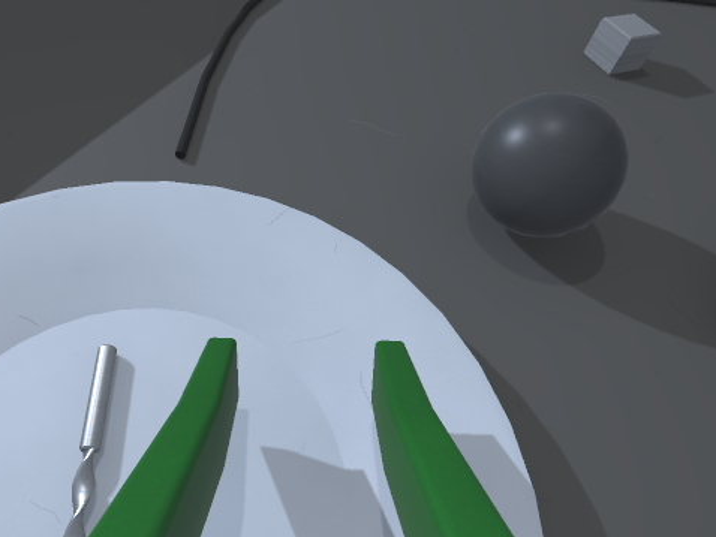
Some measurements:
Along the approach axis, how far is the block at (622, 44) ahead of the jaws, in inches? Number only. 7.7
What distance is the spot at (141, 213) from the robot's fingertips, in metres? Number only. 0.090
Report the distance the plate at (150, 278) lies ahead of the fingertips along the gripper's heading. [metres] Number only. 0.042
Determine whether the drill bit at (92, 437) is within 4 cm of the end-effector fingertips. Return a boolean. false
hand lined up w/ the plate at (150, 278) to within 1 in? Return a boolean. false
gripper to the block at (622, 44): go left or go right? right
